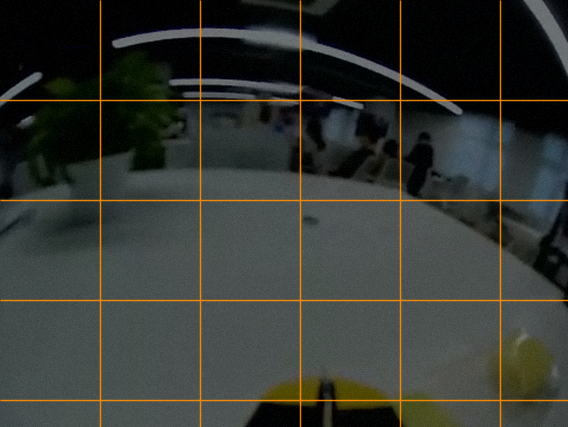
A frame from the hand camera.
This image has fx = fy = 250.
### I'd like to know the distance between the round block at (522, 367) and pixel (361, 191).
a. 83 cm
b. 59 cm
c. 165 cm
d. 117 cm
a.

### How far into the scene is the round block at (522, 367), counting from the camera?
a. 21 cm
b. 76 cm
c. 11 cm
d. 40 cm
c.

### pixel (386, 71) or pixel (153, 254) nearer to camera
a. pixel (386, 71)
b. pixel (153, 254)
b.

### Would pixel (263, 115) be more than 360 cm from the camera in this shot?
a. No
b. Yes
a.

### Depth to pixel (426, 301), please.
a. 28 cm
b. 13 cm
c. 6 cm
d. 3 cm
a.

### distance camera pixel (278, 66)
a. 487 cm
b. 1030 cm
a.

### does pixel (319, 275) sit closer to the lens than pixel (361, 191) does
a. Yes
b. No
a.

